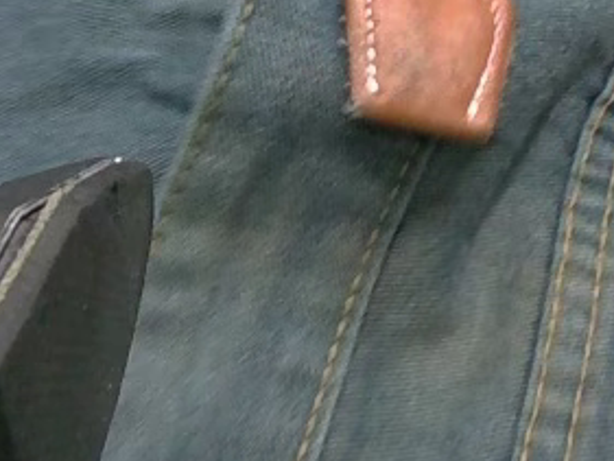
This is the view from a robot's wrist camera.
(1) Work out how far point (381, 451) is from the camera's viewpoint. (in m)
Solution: 0.147 metres
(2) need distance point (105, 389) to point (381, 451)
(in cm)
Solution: 7.2 centimetres
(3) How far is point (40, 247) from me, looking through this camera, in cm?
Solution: 7.2 centimetres
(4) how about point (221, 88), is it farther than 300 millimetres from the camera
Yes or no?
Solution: no
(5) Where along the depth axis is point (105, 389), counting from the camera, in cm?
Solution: 8.7 centimetres
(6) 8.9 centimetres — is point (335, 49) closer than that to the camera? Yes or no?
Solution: no
